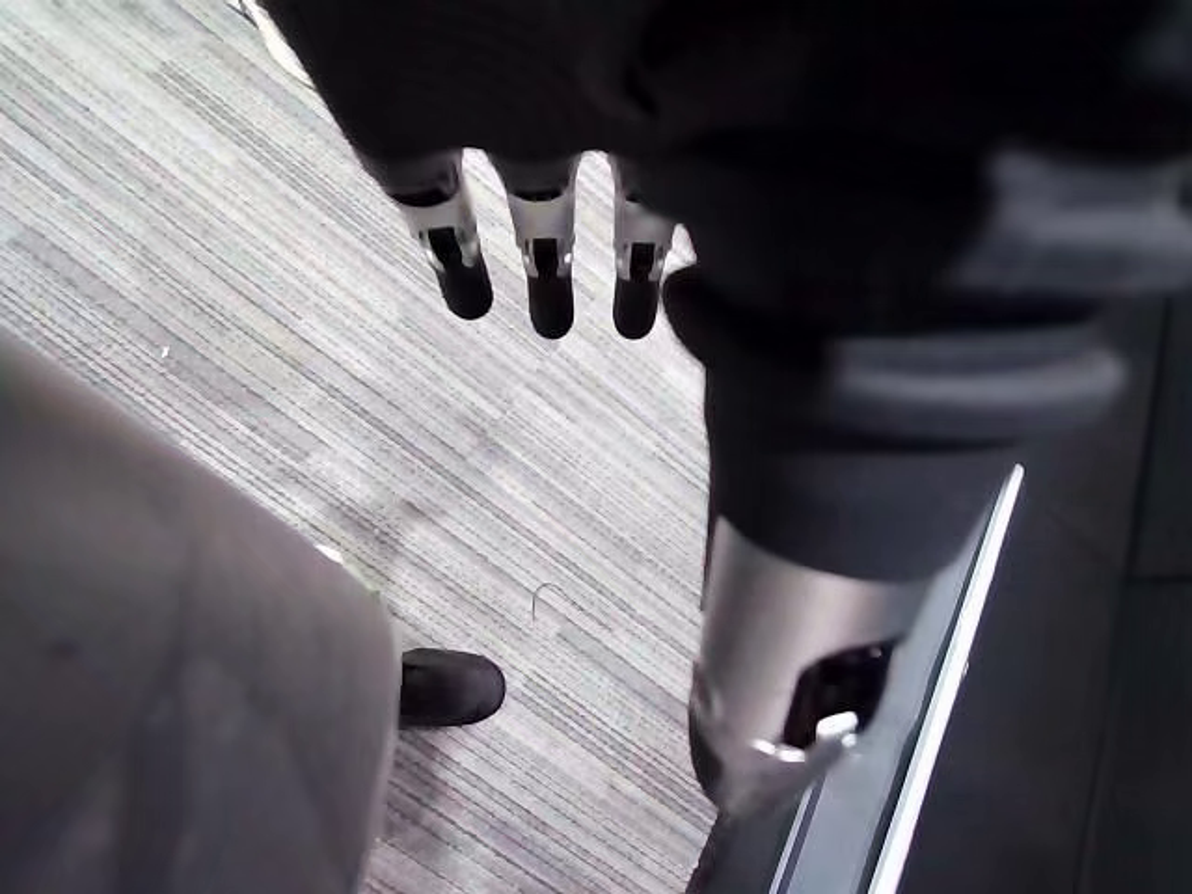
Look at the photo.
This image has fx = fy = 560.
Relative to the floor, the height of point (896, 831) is 147 millimeters.
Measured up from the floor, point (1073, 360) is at 556 millimeters.
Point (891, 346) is 549 millimeters above the floor.
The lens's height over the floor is 589 millimeters.
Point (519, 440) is 0 millimeters above the floor.
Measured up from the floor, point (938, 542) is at 536 millimeters.
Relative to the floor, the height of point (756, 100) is 556 millimeters.
